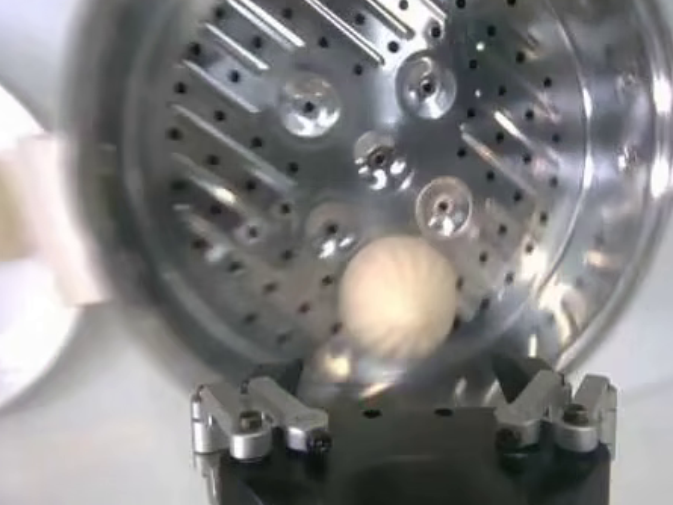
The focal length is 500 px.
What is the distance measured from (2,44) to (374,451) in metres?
0.43

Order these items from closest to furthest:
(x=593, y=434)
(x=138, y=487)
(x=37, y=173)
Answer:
(x=593, y=434), (x=37, y=173), (x=138, y=487)

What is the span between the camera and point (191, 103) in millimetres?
286

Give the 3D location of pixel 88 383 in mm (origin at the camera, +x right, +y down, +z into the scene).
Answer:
(-218, 116, 460)

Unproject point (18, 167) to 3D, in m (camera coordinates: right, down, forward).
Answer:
(-0.142, -0.038, 0.238)

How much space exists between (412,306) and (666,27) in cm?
19.3

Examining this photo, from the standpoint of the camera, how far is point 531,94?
0.31m

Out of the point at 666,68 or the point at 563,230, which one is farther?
the point at 563,230

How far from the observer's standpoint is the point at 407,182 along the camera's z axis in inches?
12.02

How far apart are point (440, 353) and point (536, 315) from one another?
66 millimetres

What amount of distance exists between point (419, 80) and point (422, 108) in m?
0.02

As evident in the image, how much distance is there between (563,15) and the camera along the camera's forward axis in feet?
0.95

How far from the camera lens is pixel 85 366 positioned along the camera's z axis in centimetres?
45.7

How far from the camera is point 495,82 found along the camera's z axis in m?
0.30

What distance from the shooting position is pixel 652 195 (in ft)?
0.84

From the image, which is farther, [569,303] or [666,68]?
[569,303]

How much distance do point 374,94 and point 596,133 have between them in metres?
0.14

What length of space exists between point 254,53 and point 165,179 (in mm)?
86

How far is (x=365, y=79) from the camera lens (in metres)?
0.29

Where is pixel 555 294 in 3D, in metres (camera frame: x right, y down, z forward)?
(0.140, 0.027, 0.306)

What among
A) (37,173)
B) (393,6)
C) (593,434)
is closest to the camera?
(593,434)

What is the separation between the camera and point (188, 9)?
273mm

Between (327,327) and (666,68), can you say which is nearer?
(666,68)
